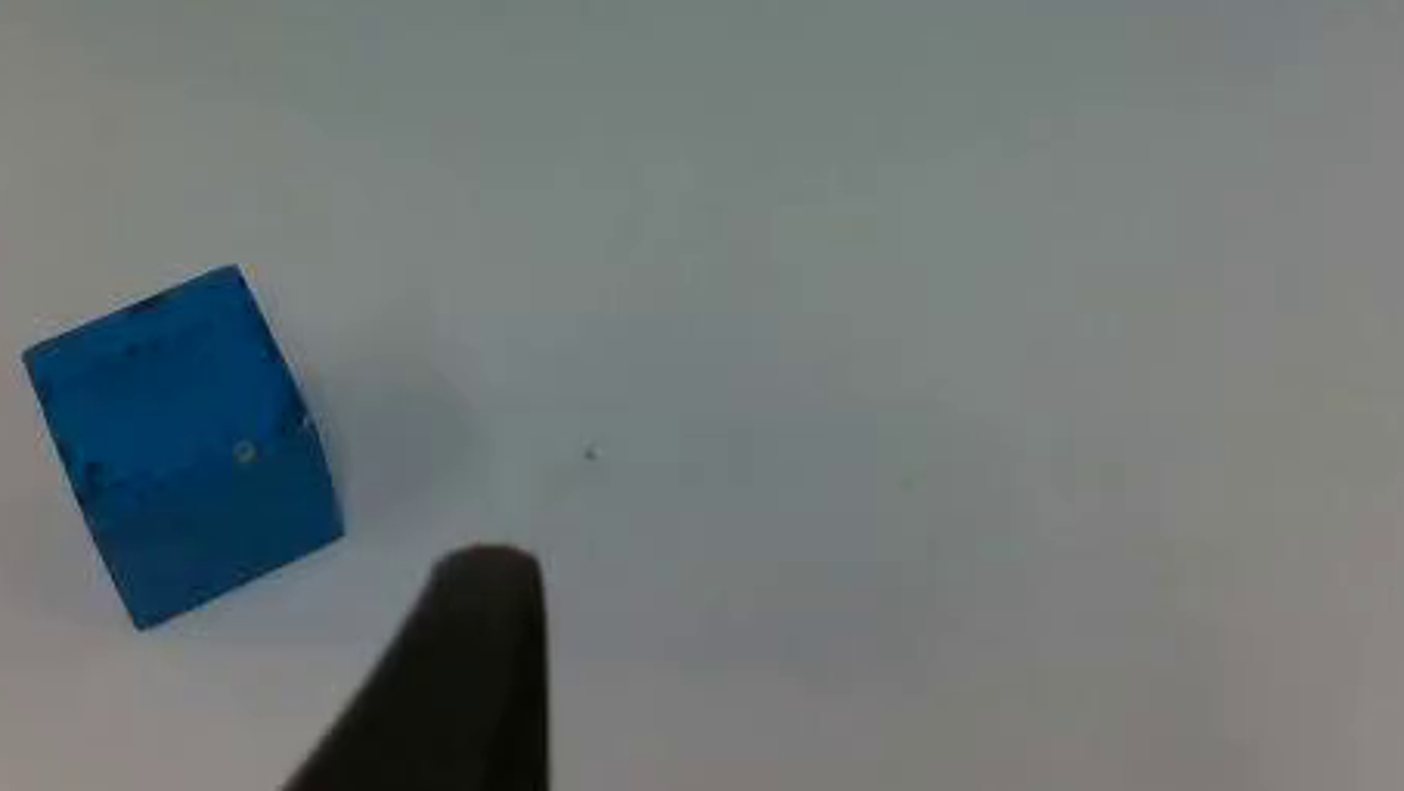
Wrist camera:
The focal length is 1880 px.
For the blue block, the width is 2.0 inches.
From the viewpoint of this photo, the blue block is 15.7 inches away.
